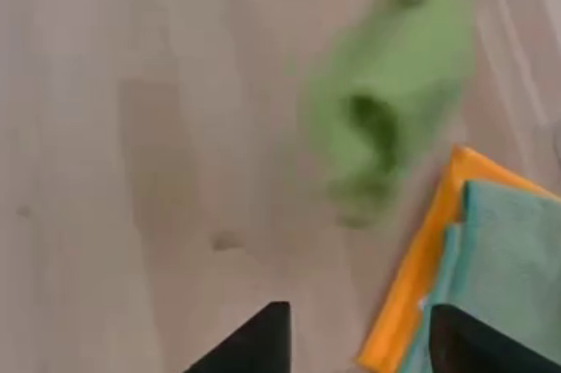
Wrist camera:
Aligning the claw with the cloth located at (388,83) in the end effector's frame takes 1.5 cm to the right and 4.0 cm up.
